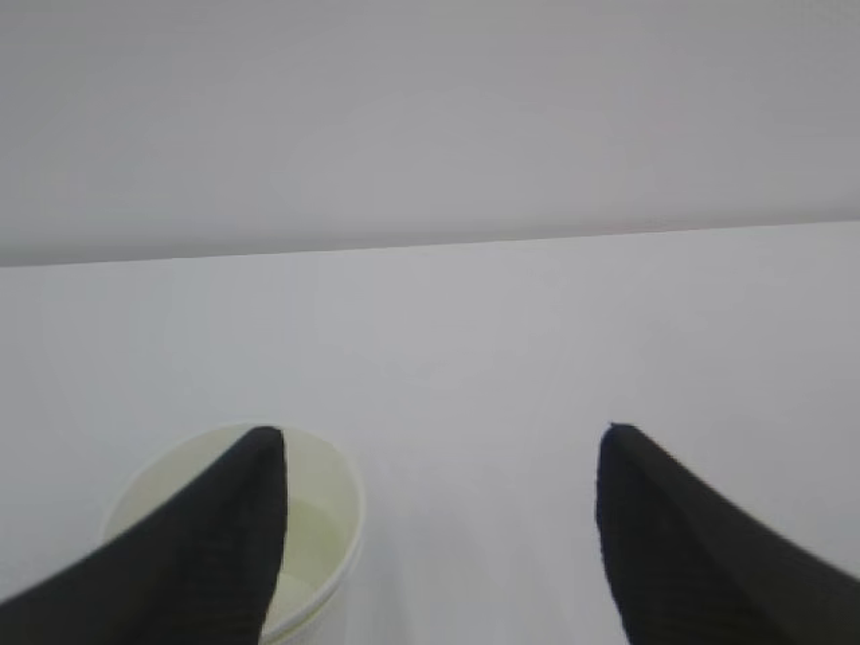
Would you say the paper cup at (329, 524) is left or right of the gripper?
Left
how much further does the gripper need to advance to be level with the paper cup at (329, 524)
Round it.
0.07 m
